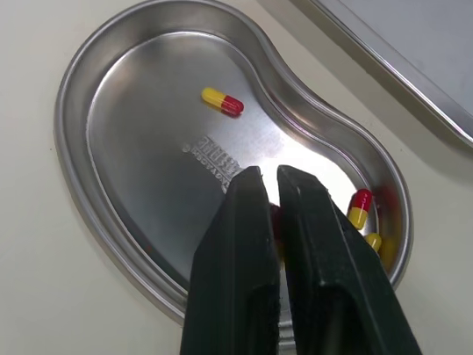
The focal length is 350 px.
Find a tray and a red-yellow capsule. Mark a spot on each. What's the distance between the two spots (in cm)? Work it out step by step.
Tray: at (150, 157), depth ~ 17.0 cm
Red-yellow capsule: at (215, 97), depth ~ 17.8 cm
Gap across the image ~ 4.4 cm
Depth gap = 17.8 - 17.0 = 0.8 cm
Distance = sqrt(gap across the image**2 + depth gap**2) = sqrt(4.4**2 + 0.8**2) = 4.5 cm
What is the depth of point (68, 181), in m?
0.152
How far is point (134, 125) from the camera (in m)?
0.175
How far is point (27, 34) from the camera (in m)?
0.198
